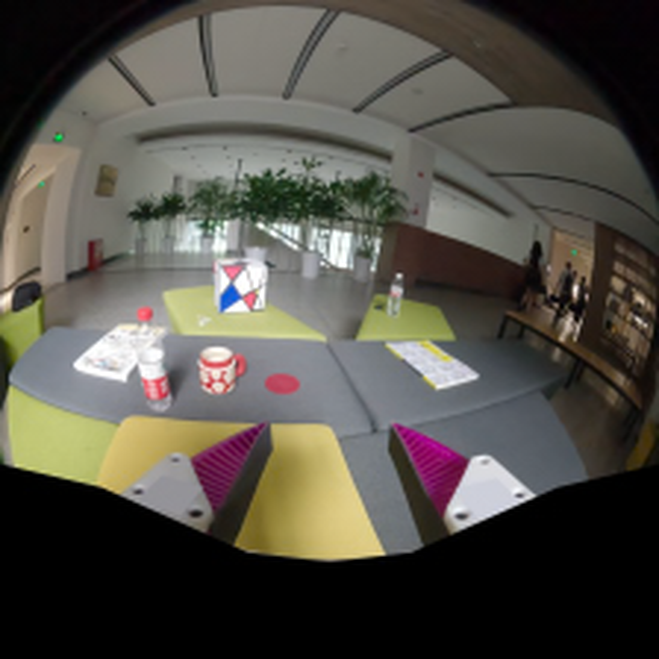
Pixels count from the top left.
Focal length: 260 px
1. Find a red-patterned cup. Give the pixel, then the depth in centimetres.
x=219, y=369, 53.7 centimetres
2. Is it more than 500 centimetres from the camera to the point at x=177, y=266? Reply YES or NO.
NO
